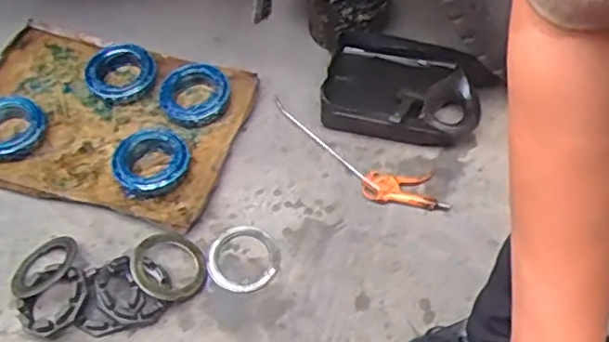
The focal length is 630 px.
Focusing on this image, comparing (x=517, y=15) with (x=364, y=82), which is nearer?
(x=517, y=15)

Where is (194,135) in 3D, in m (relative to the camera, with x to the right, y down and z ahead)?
(-0.215, -0.070, 1.241)

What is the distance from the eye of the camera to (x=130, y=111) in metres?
1.273

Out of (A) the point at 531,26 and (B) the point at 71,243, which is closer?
(A) the point at 531,26

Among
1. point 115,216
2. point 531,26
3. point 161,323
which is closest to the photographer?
point 531,26

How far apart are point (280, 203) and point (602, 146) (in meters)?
0.859

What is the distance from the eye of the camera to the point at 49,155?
4.012 feet

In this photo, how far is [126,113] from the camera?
127.0 centimetres

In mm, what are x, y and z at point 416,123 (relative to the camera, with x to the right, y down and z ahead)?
(203, -87, 1151)

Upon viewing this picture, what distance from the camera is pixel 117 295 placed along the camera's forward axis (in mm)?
1053

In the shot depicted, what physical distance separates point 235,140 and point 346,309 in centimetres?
40.5

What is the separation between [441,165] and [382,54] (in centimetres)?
29.0

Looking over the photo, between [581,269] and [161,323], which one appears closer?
[581,269]

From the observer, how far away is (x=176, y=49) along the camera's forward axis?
1.377m

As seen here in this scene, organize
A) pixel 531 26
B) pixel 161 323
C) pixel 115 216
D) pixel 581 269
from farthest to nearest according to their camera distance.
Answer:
pixel 115 216 → pixel 161 323 → pixel 581 269 → pixel 531 26

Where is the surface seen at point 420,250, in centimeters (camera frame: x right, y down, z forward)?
(20.2, 13.8, 110.7)

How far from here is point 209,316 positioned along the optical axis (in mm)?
1034

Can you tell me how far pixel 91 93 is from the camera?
1272mm

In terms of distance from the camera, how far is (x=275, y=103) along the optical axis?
4.217 feet

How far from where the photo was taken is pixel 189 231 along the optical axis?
111.0 centimetres

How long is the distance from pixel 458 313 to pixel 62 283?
64.3 cm

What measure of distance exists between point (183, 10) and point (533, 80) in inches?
43.82

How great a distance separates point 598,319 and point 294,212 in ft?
2.656
